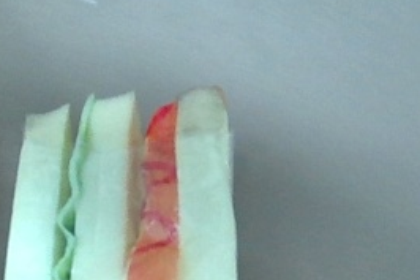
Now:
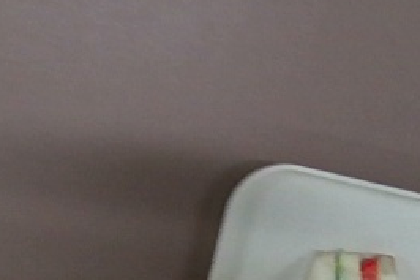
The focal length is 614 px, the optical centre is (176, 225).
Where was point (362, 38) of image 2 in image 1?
out of view
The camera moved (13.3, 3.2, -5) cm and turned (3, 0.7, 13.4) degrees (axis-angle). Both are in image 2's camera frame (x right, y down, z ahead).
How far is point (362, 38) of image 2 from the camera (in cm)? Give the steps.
In image 1: out of view, so can't triangulate
Depth by eye ≈ 34.1 cm
